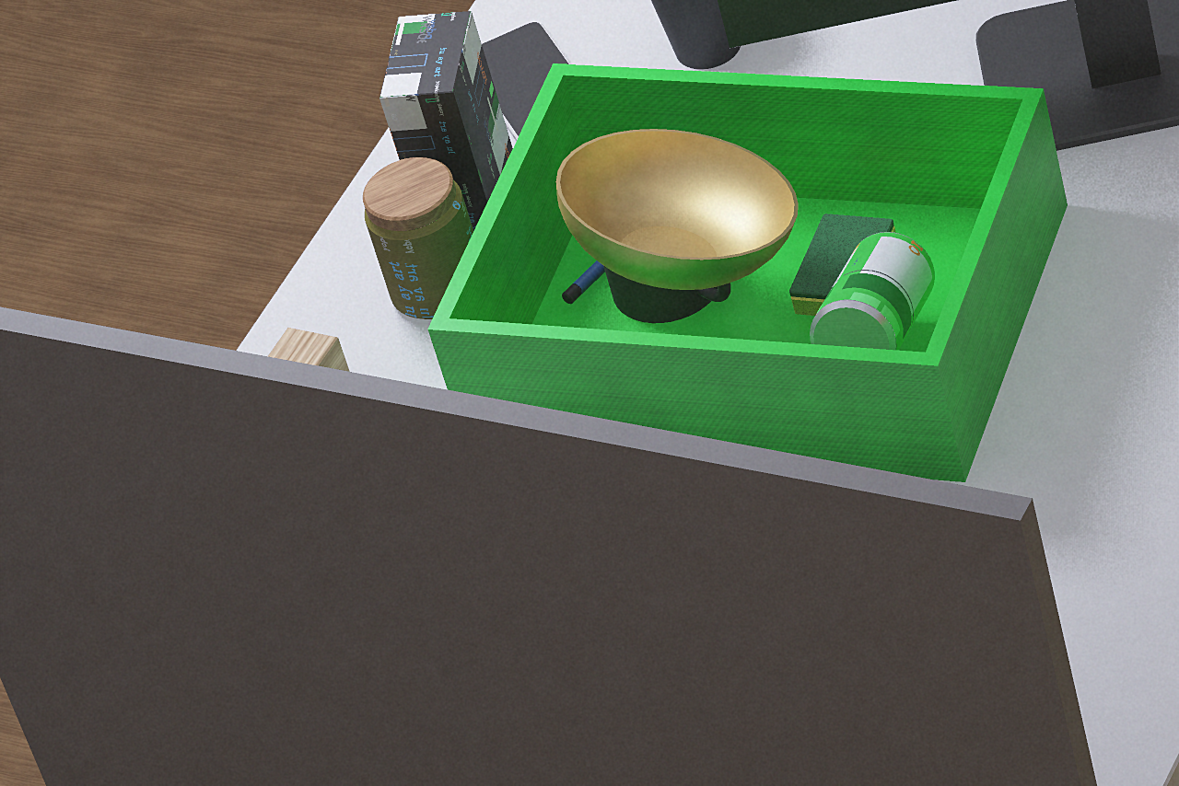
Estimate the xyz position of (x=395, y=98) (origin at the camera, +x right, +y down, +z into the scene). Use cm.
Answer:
(-15.0, -22.9, 414.9)

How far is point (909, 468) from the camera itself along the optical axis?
3939 millimetres

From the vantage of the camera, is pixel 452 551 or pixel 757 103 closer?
pixel 452 551

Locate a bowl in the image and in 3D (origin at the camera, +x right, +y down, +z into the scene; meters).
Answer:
(675,207), at (0.066, -0.142, 4.085)

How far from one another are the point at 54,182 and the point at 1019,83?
1.68m

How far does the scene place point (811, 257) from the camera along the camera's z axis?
4.10 meters

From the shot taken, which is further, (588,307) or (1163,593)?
(588,307)

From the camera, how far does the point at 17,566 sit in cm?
388.6

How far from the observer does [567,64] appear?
13.732ft

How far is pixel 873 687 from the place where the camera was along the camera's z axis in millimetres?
3530

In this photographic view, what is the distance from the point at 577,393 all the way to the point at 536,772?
34.6 centimetres

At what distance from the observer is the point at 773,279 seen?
4131mm

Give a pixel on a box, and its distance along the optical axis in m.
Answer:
(446, 103), 4.147 m

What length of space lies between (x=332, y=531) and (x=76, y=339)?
219 millimetres

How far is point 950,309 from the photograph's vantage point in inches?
153.17

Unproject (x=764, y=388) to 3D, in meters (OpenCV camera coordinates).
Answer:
(0.128, -0.003, 3.927)

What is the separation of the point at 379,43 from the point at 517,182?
63.29 inches

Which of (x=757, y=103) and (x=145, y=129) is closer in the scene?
(x=757, y=103)

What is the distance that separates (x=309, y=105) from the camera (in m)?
5.64
